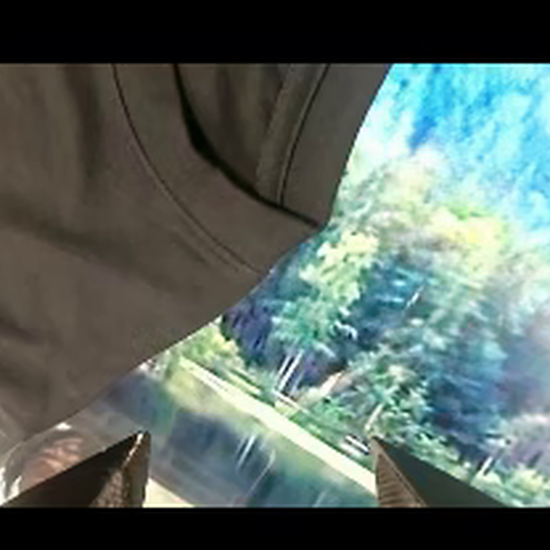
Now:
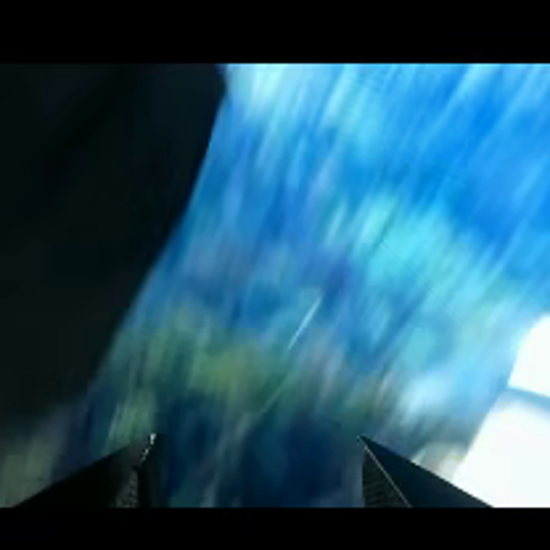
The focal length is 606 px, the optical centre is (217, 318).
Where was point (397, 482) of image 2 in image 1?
on the gripper
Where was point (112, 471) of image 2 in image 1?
on the gripper
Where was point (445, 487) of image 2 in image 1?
on the gripper
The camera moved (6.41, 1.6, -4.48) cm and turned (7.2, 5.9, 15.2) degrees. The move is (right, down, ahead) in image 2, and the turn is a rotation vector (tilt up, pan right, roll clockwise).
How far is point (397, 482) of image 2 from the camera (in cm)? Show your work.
Same point in image 1: it moves with the camera, so can't triangulate
Depth by eye ≈ 13.0 cm
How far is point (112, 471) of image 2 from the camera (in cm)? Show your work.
Same point in image 1: it moves with the camera, so can't triangulate
Depth by eye ≈ 13.3 cm
